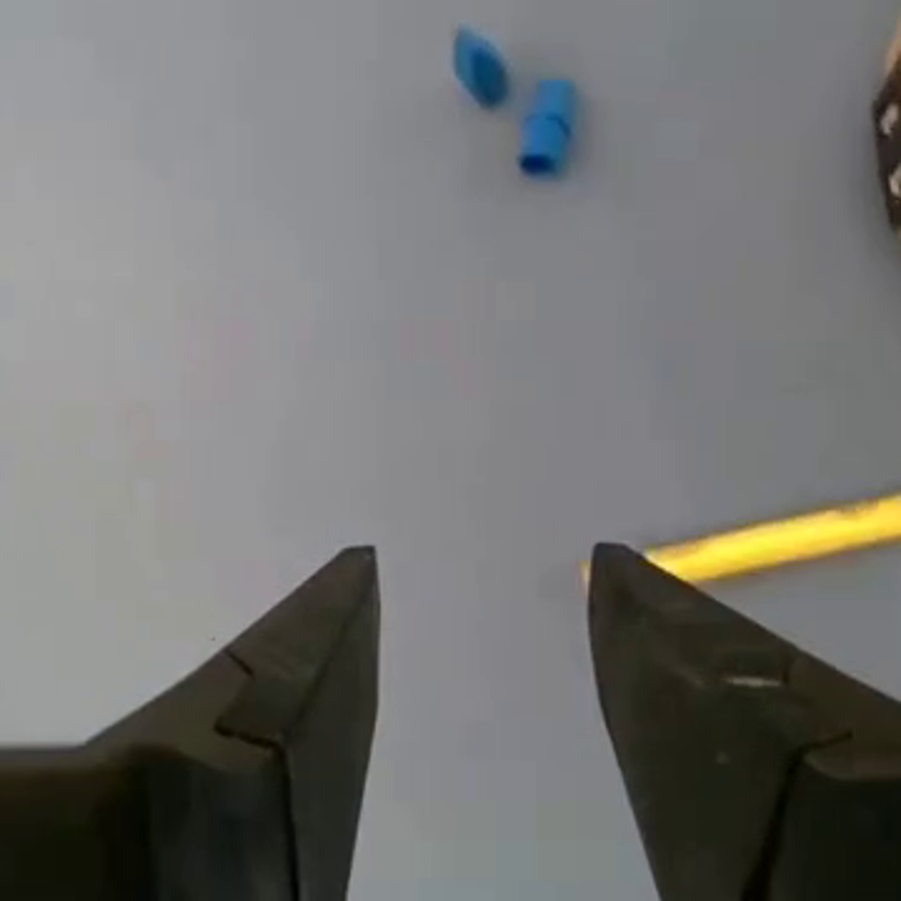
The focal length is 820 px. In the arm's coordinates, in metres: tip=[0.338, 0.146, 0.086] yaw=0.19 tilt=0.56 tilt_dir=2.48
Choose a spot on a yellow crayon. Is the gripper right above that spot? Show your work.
Yellow crayon: at (844, 529)
Where the gripper would land: (604, 547)
Offset right in the picture ≈ 0.050 m
Offset up in the picture ≈ 0.005 m
Picture right, in the arm's axes = (cos(yaw), sin(yaw)) = (cos(0.19), sin(0.19)) = (0.982, 0.189)
Picture up, in the arm's axes = (-sin(yaw), cos(yaw)) = (-0.189, 0.982)
Move = offset right * picture right + offset up * picture up = 0.050 * (0.982, 0.189) + 0.005 * (-0.189, 0.982) = (0.048, 0.014) m
New position = tip + move = (0.338, 0.146) + (0.048, 0.014) = (0.386, 0.160) m
Length of the move = sqrt(0.048^2 + 0.014^2) = 0.050 m
Lined up (within 0.02 m)? 0.050 >= 0.02, so no
